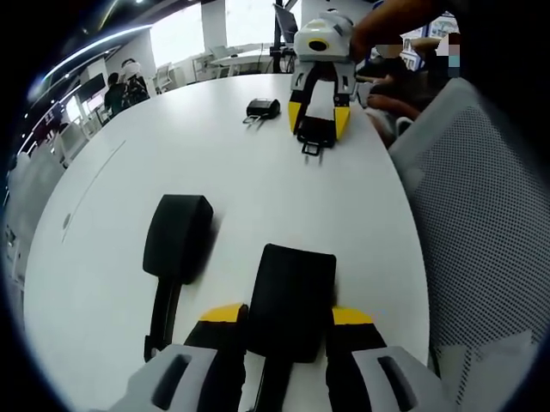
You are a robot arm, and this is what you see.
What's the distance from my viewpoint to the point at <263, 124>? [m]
About 0.258m.
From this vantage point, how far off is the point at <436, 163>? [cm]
About 16.6cm.
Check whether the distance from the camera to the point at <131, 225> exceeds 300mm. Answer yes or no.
No.
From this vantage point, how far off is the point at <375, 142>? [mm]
About 242mm.
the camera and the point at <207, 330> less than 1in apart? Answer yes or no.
No.
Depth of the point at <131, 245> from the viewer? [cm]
About 14.5cm.
